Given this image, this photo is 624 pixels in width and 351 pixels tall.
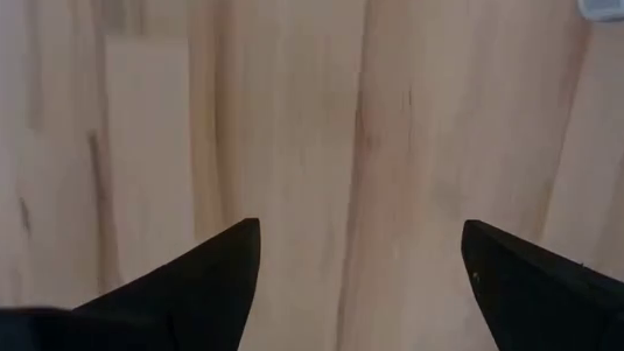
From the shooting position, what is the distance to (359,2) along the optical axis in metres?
0.202

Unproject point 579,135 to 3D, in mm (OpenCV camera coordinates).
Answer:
(174, -26, 233)

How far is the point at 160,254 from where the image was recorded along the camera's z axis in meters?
0.233

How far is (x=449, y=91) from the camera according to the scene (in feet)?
0.718

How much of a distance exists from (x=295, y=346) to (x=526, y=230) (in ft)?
0.583

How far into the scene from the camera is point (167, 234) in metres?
0.230

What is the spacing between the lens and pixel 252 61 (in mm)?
206

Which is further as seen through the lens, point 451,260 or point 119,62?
point 451,260

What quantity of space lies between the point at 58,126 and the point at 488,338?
1.022 feet

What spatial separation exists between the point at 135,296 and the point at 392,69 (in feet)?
0.608

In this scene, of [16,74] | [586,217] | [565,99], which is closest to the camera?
[16,74]

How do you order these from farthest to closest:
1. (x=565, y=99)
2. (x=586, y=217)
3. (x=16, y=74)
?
(x=586, y=217), (x=565, y=99), (x=16, y=74)

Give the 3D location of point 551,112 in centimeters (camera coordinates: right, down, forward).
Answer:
(15.1, -4.0, 22.8)

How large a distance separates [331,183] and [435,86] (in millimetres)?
84

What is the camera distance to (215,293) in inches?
2.93

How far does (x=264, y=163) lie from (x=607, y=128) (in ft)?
0.729

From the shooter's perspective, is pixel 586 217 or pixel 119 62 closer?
pixel 119 62

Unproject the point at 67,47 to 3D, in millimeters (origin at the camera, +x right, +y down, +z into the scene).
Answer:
(-124, -65, 198)

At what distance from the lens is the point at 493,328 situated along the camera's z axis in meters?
0.089

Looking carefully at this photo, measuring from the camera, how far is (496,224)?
0.809 feet

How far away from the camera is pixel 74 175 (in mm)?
216

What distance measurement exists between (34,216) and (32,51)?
0.294 feet

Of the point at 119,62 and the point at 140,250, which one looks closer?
the point at 119,62
